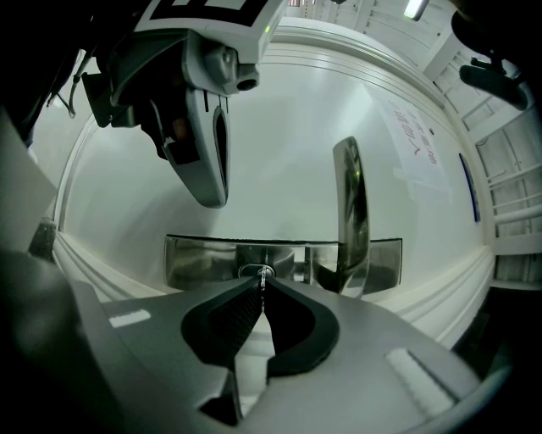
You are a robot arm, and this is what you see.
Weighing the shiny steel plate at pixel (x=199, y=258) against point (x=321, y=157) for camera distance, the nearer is the shiny steel plate at pixel (x=199, y=258).
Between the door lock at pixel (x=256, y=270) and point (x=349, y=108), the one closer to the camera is the door lock at pixel (x=256, y=270).
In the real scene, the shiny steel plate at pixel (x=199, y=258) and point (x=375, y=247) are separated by 22 centimeters, point to point.
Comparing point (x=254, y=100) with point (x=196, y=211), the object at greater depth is point (x=254, y=100).
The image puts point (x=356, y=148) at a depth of 8 centimeters.
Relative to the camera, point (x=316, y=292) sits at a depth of 8 centimeters.
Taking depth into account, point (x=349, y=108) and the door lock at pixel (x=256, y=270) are 31 centimeters apart.
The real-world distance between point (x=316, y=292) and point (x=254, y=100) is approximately 28 centimeters.
